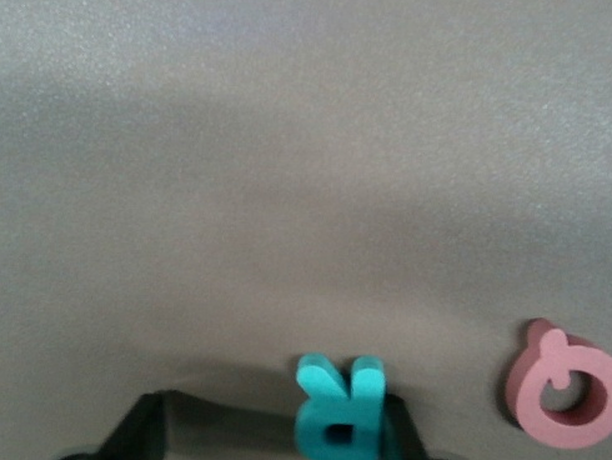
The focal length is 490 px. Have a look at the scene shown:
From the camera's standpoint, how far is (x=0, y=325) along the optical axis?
14.7cm

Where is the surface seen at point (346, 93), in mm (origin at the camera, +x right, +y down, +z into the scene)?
(11, -36, 130)

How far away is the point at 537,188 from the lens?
0.133m

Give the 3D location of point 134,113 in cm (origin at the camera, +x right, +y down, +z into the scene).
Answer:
(-4.7, -3.2, 13.4)

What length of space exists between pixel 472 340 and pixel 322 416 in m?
0.049

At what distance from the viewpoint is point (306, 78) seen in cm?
13.0

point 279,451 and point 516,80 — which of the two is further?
point 279,451

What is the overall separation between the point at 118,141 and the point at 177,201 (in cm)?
2.3

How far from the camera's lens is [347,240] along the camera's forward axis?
137mm

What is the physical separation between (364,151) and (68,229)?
0.088m

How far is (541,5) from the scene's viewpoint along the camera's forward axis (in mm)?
124

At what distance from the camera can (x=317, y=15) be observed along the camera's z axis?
127mm

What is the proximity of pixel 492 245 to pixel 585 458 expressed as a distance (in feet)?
0.247

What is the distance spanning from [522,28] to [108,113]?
0.112m

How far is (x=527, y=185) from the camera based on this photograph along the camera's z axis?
0.435 ft

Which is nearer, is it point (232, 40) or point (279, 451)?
point (232, 40)

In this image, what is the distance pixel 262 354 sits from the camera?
145 millimetres

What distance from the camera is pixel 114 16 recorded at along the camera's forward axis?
0.129 meters

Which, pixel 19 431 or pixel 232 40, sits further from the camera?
pixel 19 431

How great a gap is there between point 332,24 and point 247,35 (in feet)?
0.074

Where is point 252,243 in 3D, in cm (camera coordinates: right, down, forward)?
(-1.5, 0.4, 13.9)
